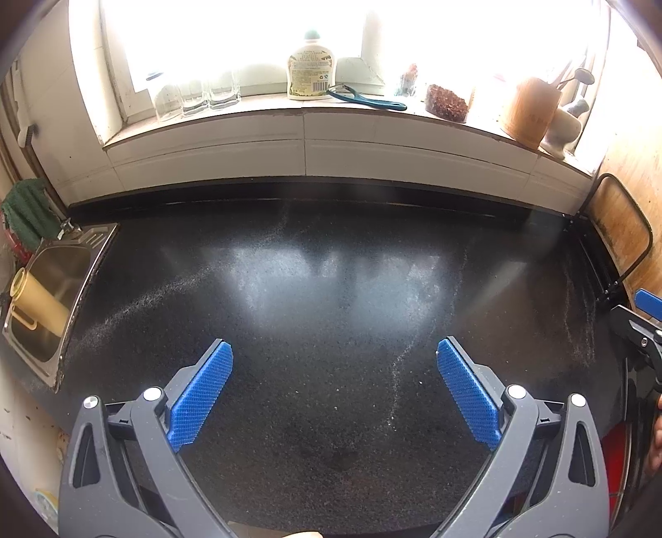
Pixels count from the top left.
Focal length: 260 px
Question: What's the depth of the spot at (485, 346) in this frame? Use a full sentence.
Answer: Along the camera's viewing axis, the spot at (485, 346) is 28.7 centimetres out.

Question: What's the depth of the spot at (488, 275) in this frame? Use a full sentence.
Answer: Along the camera's viewing axis, the spot at (488, 275) is 35.5 centimetres out.

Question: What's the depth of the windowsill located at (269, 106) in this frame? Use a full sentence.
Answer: Along the camera's viewing axis, the windowsill located at (269, 106) is 32.2 centimetres out.

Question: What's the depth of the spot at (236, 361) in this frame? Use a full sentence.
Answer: Along the camera's viewing axis, the spot at (236, 361) is 27.3 centimetres out.

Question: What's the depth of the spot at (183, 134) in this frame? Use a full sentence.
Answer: Along the camera's viewing axis, the spot at (183, 134) is 33.6 centimetres out.

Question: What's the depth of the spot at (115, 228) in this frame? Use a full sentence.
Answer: Along the camera's viewing axis, the spot at (115, 228) is 39.7 centimetres out.

